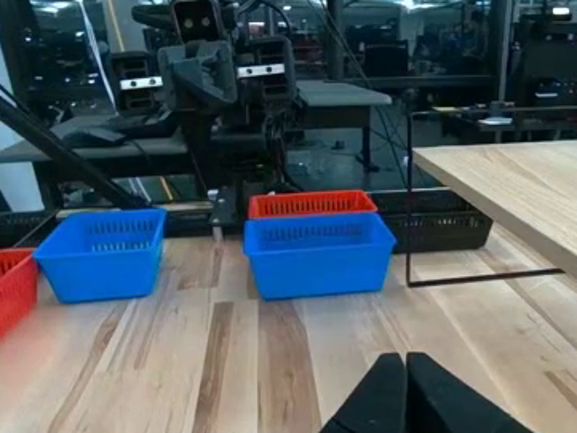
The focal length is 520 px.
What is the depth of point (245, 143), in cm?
67.7
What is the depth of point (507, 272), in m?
0.606
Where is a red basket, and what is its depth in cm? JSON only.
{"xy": [339, 202], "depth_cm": 69.4}
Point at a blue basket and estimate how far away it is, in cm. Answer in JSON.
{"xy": [318, 254], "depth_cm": 52.8}
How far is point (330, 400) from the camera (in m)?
0.389
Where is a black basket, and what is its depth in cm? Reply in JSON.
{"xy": [453, 226], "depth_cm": 66.4}
